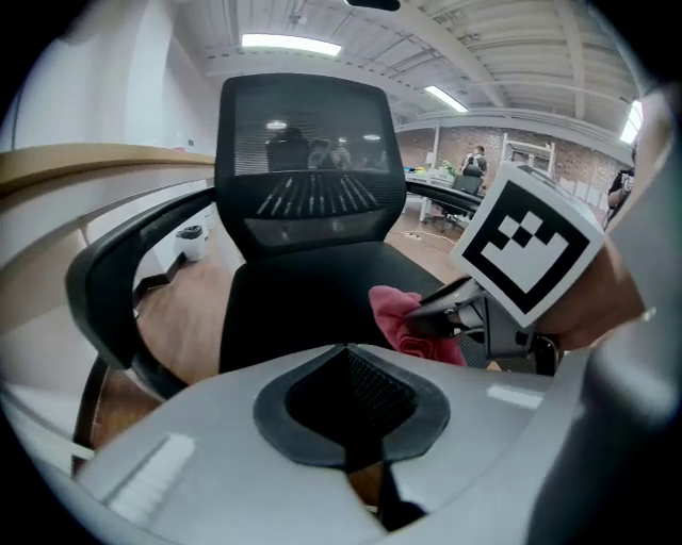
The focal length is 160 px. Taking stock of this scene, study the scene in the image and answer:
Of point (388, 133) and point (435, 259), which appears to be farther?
point (435, 259)

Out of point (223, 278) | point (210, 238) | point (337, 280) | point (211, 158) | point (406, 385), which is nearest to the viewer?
point (406, 385)

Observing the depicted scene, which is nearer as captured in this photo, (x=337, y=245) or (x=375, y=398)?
(x=375, y=398)

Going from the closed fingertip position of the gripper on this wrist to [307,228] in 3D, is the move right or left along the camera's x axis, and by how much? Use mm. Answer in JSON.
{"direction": "left", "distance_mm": 101}

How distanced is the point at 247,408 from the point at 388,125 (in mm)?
611

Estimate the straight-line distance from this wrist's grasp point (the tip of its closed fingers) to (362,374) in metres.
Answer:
0.026

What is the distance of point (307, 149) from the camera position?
33.6cm

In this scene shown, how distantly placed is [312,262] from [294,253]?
70mm

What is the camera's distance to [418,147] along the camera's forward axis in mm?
3851

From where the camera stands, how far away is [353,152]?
1.218 feet

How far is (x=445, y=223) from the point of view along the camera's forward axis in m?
2.264

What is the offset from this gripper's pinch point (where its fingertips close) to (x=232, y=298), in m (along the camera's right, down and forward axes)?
(-0.240, 0.009, 0.192)

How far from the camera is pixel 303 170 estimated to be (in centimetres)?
34.7

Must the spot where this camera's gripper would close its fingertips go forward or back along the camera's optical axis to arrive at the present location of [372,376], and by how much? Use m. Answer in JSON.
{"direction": "back", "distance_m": 0.031}

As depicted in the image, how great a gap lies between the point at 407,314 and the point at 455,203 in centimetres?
29.3

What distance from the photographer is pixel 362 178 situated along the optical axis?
15.58 inches

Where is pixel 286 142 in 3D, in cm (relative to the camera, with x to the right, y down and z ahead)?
(-13.3, -30.4, 31.3)

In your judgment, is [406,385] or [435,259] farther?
[435,259]

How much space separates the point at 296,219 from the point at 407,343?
36.1 cm

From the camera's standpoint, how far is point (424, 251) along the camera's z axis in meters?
1.515

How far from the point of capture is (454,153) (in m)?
3.232

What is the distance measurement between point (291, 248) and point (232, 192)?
8.22 inches

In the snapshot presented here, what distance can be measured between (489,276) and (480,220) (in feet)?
0.104

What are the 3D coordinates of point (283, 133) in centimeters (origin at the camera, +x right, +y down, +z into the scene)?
(-14.0, -32.7, 30.7)

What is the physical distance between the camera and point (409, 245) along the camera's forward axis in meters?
1.616

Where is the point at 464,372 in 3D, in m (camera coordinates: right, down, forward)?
(0.060, 0.051, 0.061)

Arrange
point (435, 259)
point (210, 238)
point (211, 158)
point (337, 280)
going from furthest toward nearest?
point (210, 238) > point (435, 259) > point (211, 158) > point (337, 280)
